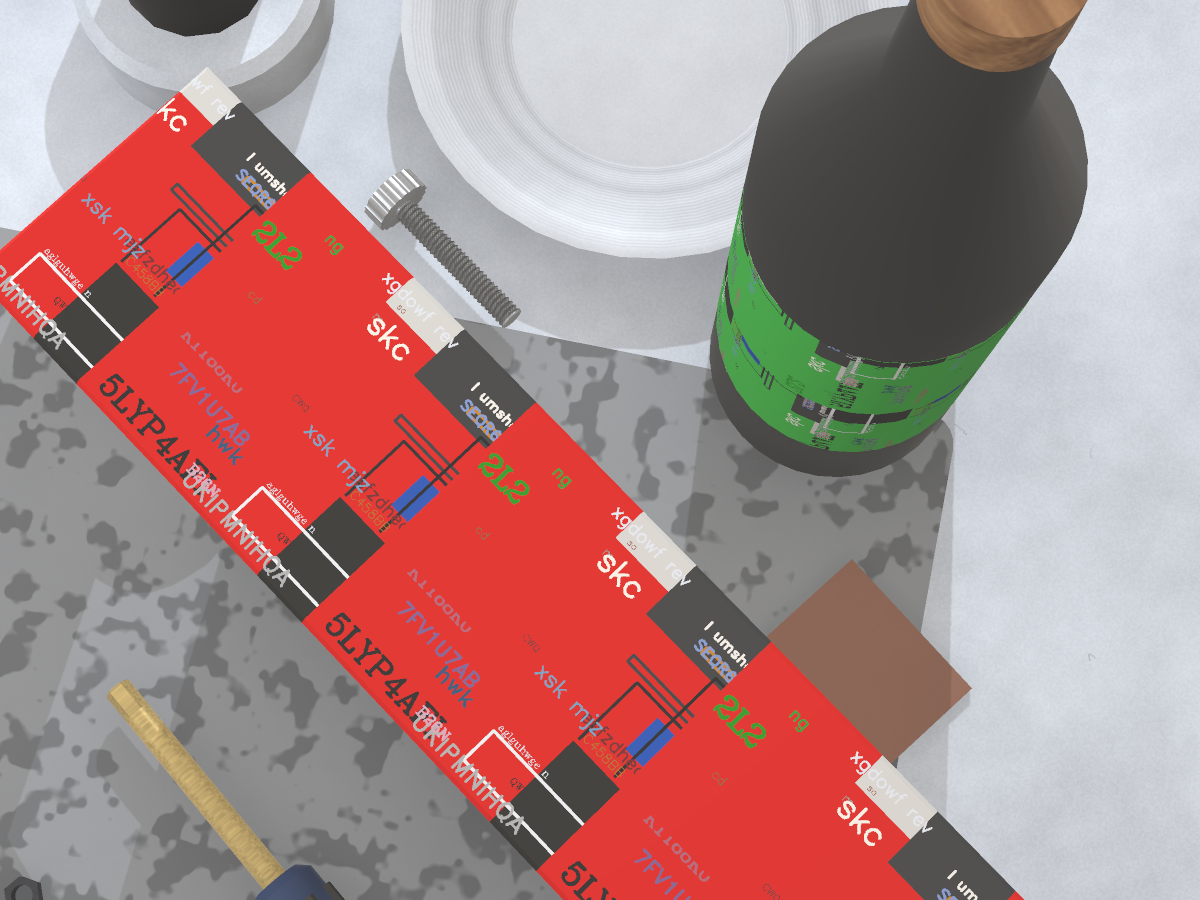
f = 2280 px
Query: The bottle seen at (894, 225) and the bolt seen at (406, 211): which is further from the camera? Reply in plain English.
Result: The bolt is farther.
Query: Straight-line distance, the bolt seen at (406, 211) to point (825, 621) in cm? Reply in plain English.
Result: Estimated: 17.7 cm.
Query: Estimate the camera's range to point (825, 621). Report lengths in cm. Reply in plain English.
Result: The camera is 67.9 cm from point (825, 621).
